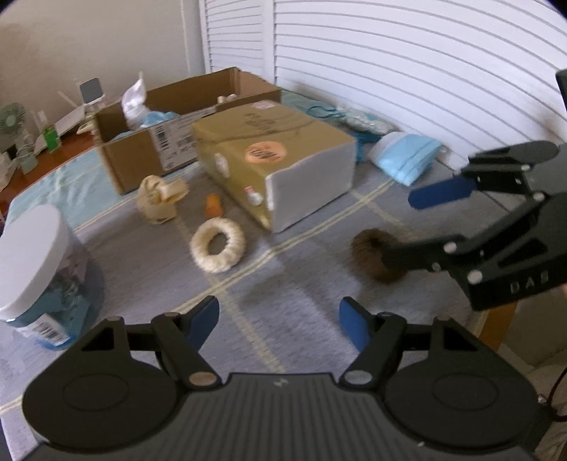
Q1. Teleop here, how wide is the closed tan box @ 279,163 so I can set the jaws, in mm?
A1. Just about 114 mm.

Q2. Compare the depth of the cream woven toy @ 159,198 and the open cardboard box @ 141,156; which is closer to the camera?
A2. The cream woven toy, I think.

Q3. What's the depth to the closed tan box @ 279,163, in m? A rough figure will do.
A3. It's roughly 0.18 m from the lens.

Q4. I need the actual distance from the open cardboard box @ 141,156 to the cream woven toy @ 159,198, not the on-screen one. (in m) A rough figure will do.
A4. Around 0.08 m, point to point.

